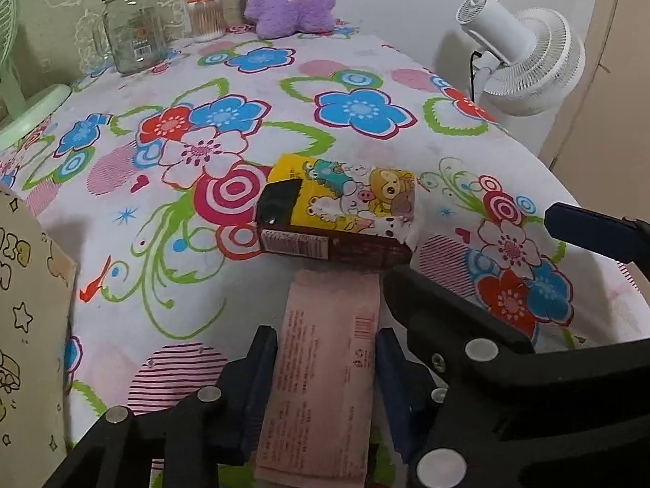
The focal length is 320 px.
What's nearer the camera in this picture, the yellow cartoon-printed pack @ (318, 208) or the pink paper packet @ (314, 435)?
It looks like the pink paper packet is nearer.
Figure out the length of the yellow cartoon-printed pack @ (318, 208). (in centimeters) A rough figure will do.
7 cm or so.
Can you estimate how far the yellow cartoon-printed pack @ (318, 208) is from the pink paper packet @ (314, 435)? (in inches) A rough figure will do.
Around 4 in.
